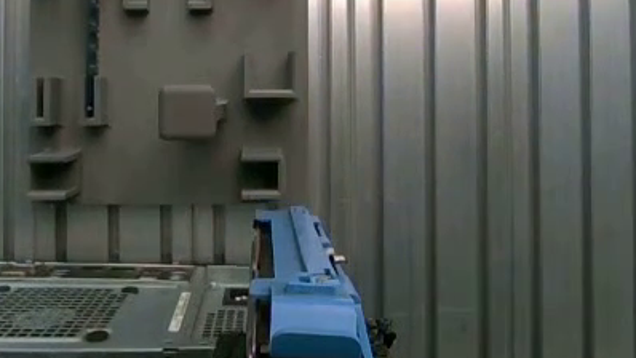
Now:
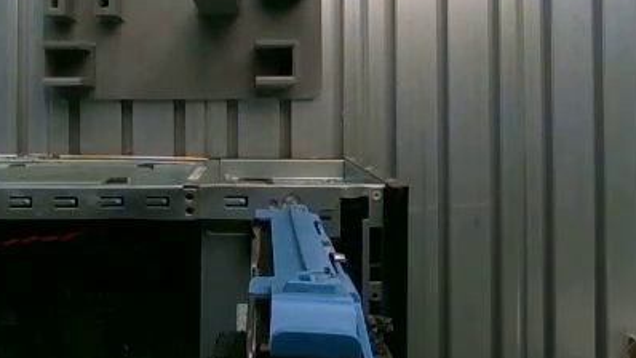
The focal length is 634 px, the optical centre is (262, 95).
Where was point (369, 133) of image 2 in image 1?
[357, 237]
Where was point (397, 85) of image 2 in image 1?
[384, 189]
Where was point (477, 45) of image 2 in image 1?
[464, 148]
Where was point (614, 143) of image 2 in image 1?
[602, 245]
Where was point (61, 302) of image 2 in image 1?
out of view
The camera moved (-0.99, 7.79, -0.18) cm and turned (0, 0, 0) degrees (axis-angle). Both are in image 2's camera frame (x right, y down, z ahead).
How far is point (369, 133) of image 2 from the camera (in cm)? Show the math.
In image 1: (357, 237)
Lens distortion: small
With the camera's turn undone = (357, 237) rotated by (0, 0, 0) degrees = (357, 237)
Shift in y = 237 - 133 = 104 px
Pixels from centre = 237 - 95 = 142 px
Depth = (focal length × move down - pixels from centre × move ahead) / shift = (634 × 7.79 - 142 × (-0.18)) / 104 = (4938.86 - (-25.56)) / 104 = 4964.42 / 104 = 47.7 cm
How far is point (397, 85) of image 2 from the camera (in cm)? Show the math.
In image 1: (384, 189)
Lens distortion: small
With the camera's turn undone = (384, 189) rotated by (0, 0, 0) degrees = (384, 189)
Shift in y = 189 - 85 = 104 px
Pixels from centre = 189 - 95 = 94 px
Depth = (focal length × move down - pixels from centre × move ahead) / shift = (634 × 7.79 - 94 × (-0.18)) / 104 = (4938.86 - (-16.92)) / 104 = 4955.78 / 104 = 47.7 cm
